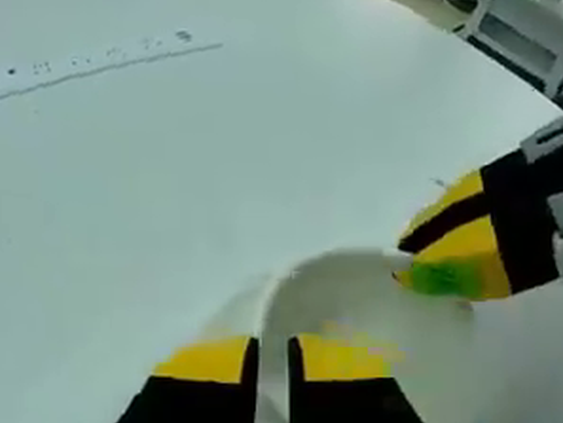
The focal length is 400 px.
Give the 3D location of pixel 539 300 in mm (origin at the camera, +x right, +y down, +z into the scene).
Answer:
(205, 78, 268)

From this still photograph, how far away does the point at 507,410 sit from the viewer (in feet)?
0.674

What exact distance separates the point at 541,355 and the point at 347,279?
0.208 metres

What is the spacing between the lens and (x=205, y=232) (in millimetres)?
256

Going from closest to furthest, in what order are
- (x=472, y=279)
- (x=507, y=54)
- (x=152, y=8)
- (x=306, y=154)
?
(x=472, y=279) < (x=306, y=154) < (x=152, y=8) < (x=507, y=54)

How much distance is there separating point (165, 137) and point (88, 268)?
0.429 ft

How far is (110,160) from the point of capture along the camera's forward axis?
277 mm

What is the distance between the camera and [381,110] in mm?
396

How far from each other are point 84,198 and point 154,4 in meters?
0.361

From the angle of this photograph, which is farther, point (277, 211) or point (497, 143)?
point (497, 143)

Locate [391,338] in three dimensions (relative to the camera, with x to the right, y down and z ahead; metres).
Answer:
(0.043, 0.051, 0.150)

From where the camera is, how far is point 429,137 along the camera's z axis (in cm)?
38.3

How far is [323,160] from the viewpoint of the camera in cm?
32.5

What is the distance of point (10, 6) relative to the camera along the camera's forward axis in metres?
0.425

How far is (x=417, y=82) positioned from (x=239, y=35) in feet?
0.753

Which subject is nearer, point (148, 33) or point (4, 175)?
point (4, 175)

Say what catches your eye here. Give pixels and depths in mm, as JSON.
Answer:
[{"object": "white bench", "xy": [4, 215], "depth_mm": 223}, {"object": "white cup", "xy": [355, 300], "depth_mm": 148}]

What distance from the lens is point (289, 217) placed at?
27.9 cm
